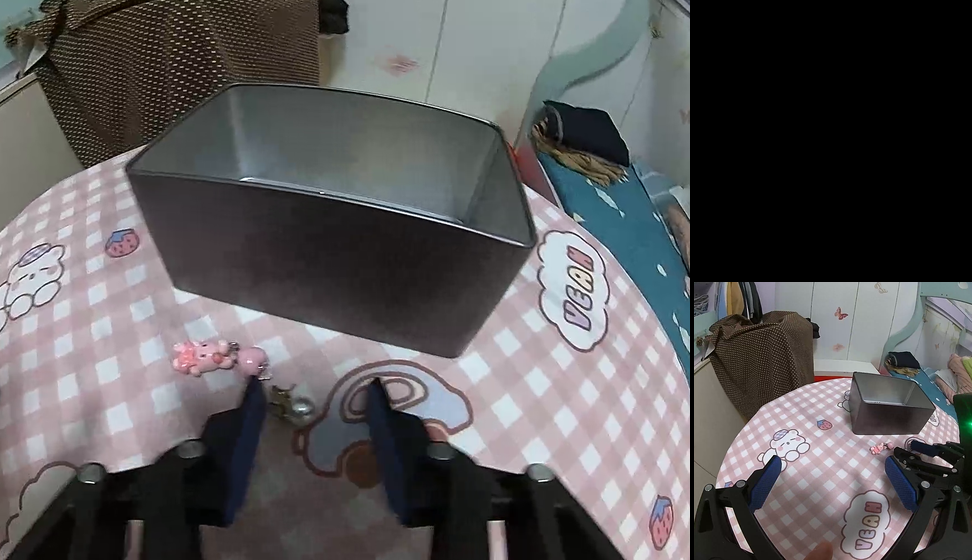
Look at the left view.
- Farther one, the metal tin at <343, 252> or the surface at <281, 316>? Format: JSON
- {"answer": "surface at <281, 316>"}
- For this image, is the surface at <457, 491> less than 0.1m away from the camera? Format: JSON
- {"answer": true}
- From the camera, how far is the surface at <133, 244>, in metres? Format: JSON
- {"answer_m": 0.168}
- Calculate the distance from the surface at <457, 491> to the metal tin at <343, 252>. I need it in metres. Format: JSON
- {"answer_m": 0.075}
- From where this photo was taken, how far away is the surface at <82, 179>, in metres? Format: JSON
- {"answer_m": 0.209}
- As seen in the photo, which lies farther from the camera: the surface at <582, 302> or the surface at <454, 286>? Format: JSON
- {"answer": "surface at <582, 302>"}
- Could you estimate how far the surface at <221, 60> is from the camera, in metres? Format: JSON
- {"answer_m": 0.441}
